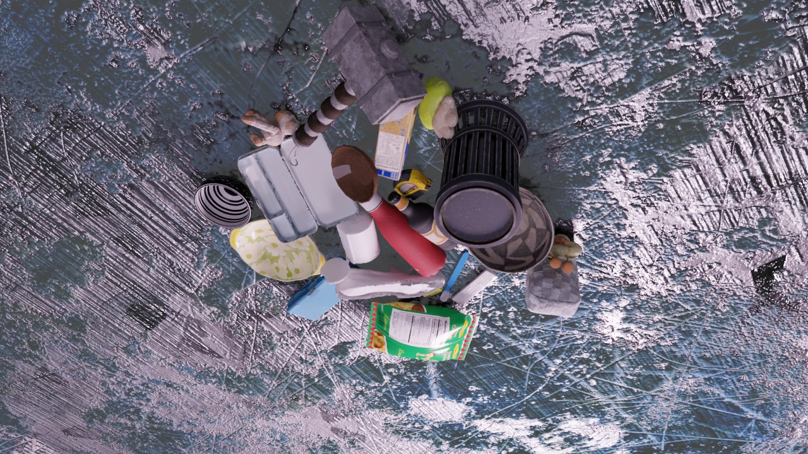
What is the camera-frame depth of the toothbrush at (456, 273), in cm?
131.9
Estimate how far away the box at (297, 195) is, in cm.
115.7
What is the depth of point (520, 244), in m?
1.10
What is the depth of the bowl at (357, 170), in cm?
109.3
